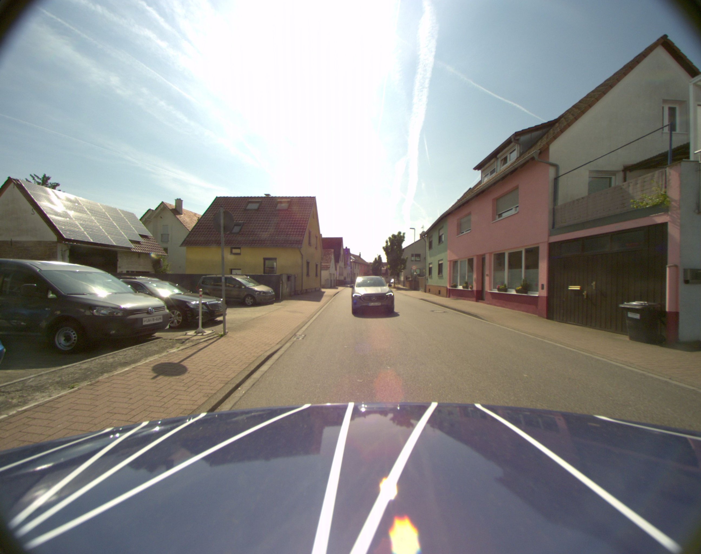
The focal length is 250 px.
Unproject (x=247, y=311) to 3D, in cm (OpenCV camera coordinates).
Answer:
(-507, 155, 1195)

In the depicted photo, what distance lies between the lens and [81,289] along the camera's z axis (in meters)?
5.32

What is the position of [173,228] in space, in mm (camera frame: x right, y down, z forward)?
(-22108, -6259, 30450)

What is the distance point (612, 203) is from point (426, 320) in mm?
6184

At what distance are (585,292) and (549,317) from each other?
157 cm

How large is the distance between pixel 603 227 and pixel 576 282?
1.78 m

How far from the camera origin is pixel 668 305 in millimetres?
5590

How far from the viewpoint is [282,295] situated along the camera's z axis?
15.9 metres

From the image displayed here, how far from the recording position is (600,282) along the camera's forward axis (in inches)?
278

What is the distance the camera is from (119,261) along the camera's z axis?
20.3 meters

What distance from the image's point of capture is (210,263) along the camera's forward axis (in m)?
19.0

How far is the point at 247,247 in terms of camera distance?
1852 cm

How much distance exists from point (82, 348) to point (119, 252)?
22085 mm

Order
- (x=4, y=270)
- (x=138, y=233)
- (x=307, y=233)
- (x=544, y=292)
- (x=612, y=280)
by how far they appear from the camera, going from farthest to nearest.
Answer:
(x=138, y=233)
(x=307, y=233)
(x=544, y=292)
(x=612, y=280)
(x=4, y=270)

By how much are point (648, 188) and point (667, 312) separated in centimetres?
301

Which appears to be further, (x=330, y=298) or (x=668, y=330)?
(x=330, y=298)

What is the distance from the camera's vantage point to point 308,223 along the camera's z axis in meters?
21.5

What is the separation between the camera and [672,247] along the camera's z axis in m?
5.48

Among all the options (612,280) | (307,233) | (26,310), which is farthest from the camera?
(307,233)

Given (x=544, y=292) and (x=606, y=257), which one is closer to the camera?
(x=606, y=257)

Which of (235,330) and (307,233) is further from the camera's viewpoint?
(307,233)

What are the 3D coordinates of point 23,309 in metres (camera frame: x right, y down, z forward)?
(-5.32, 0.48, 3.99)

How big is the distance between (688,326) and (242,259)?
20.9m
